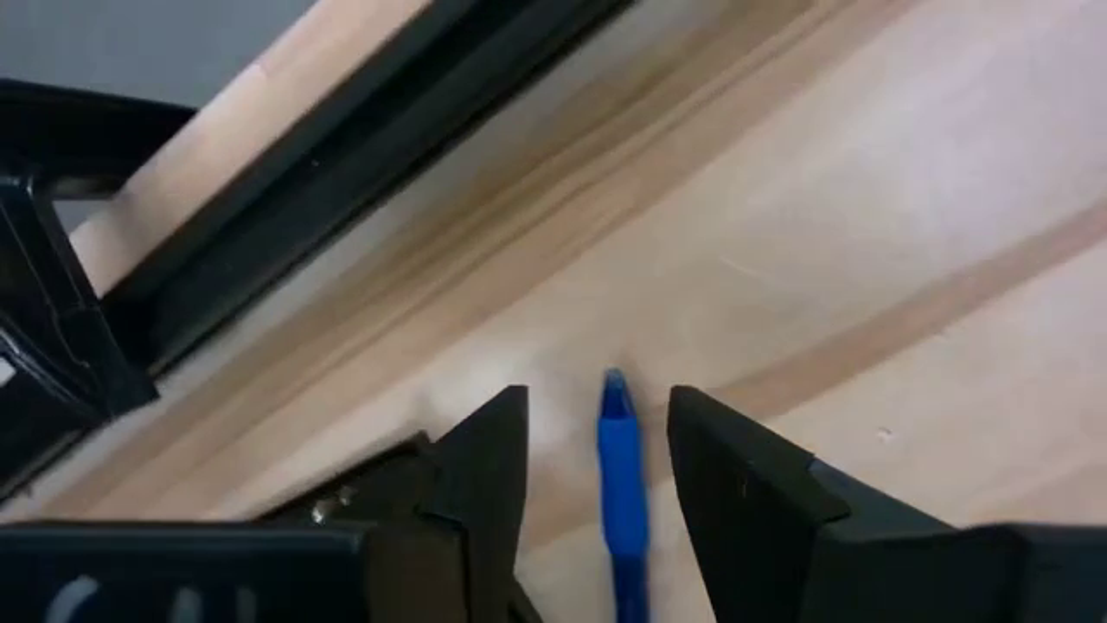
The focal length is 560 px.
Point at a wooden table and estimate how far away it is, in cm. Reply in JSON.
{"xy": [900, 192], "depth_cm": 11.5}
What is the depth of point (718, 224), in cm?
12.2
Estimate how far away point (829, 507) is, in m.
0.061
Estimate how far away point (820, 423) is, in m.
0.127
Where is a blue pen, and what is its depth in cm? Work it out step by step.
Pixel: (618, 494)
Edge pixels: (601, 498), (646, 494)
Span in pixels = sqrt((646 - 601)**2 + (498 - 494)**2) = 45 px
Real span ~ 1.1 cm
Depth = focal length * real span / span in pixels = 560 * 1.1 / 45 = 13.7 cm
